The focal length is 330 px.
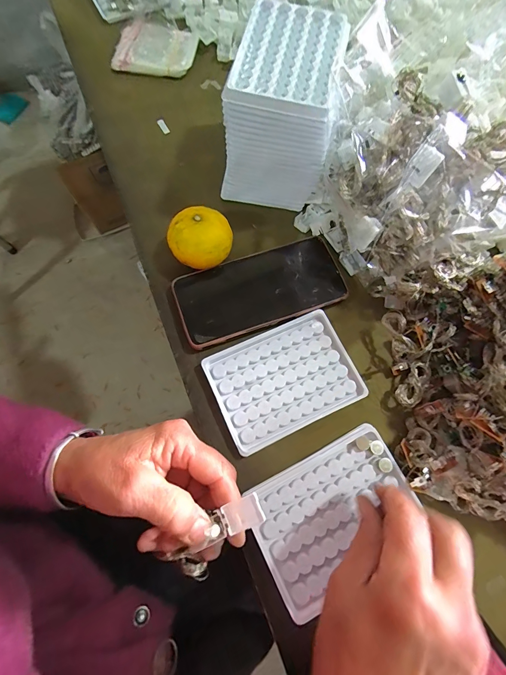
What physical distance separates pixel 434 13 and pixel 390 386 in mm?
422

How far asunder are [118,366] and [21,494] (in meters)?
0.85

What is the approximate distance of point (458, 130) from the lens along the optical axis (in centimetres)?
25.5

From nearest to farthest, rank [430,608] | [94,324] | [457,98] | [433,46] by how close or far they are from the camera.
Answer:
[430,608] < [457,98] < [433,46] < [94,324]

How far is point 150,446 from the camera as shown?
230 mm

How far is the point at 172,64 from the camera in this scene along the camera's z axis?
1.389 ft

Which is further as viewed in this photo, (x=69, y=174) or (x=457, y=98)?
(x=69, y=174)

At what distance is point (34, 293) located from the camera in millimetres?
1138

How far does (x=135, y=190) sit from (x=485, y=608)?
1.702 feet

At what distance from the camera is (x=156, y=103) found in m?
0.41

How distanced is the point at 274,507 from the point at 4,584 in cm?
19.5

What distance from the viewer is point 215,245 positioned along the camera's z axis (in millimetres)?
314

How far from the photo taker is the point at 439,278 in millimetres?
299

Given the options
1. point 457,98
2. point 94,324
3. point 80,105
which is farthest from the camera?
point 94,324

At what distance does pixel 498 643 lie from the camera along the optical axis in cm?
25.4

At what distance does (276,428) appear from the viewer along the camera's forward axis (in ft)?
0.97

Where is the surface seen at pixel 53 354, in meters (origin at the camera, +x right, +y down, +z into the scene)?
(-0.645, 0.053, 1.053)

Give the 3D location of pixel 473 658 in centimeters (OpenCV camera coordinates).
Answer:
(9.9, 14.5, 14.7)

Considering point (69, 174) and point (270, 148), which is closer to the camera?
point (270, 148)

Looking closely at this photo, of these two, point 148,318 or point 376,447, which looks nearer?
point 376,447

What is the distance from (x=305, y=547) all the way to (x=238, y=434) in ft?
0.34

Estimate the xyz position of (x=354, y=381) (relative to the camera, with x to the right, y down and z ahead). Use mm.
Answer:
(96, 42, 309)

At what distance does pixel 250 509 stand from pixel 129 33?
602mm
